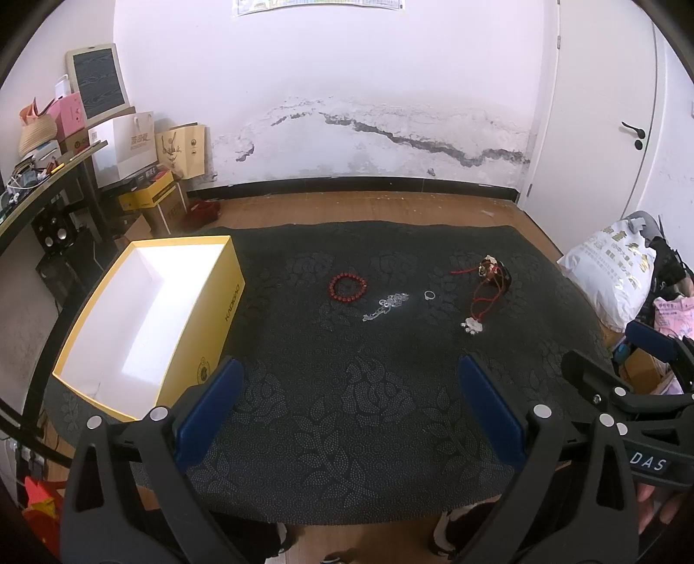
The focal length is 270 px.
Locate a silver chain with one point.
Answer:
[386, 306]

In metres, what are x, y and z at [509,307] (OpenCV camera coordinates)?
(0.304, 0.049, 0.432)

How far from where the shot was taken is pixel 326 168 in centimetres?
161.3

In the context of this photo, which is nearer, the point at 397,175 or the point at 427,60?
the point at 427,60

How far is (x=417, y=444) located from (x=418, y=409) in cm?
4.9

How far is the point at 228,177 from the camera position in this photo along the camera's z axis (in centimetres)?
157.6

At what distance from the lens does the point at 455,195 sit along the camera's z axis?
1748 millimetres

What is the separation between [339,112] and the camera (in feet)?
4.46

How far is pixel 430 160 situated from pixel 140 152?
182.3 cm

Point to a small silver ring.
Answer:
(430, 295)

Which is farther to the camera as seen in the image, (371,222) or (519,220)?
(519,220)

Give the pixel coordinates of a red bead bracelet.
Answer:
(348, 287)

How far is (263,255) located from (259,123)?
4.218ft

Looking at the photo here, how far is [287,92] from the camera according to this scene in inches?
48.73

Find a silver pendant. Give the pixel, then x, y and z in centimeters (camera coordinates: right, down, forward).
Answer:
(472, 326), at (20.4, 7.3, 39.9)

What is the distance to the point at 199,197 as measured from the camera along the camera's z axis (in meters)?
1.63

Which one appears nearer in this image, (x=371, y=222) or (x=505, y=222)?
(x=371, y=222)

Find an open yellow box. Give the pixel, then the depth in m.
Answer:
[208, 321], 0.323 m

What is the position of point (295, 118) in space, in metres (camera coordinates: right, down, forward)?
(-0.317, -0.980, 1.360)

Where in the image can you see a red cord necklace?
(484, 300)

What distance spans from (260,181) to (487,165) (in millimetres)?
1597

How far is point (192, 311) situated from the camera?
0.28 metres

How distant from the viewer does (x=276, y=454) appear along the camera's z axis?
262 mm
